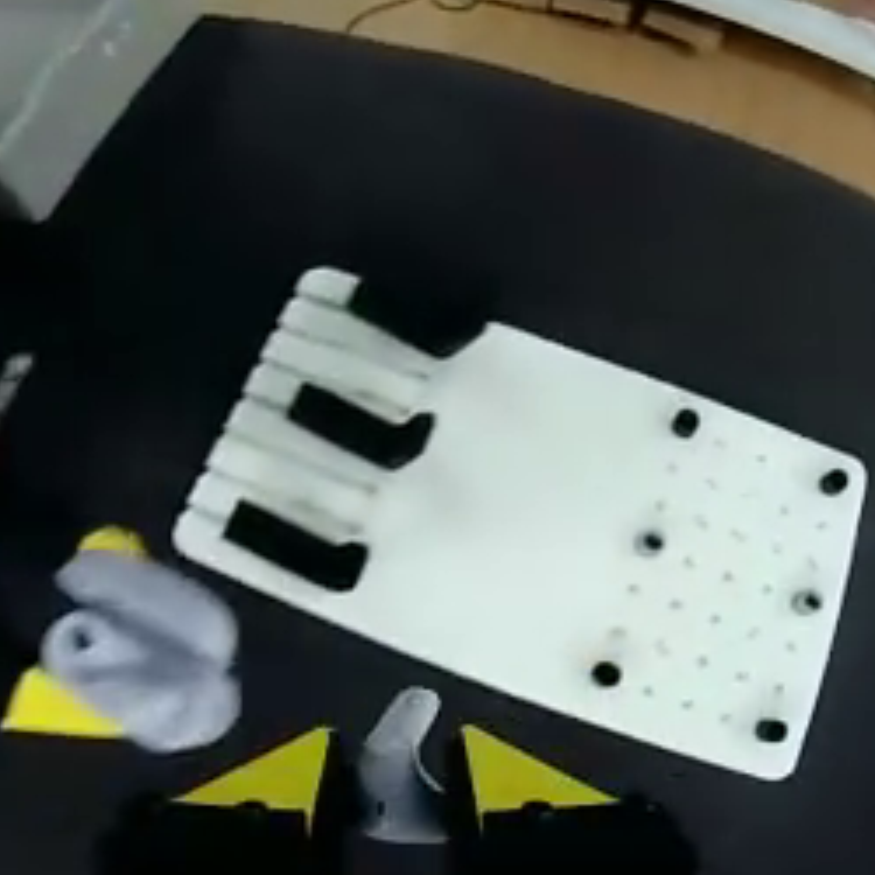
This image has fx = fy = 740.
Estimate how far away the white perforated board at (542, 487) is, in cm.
33.7
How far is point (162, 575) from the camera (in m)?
0.171
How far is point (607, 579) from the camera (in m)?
0.309
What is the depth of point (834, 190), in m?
0.375
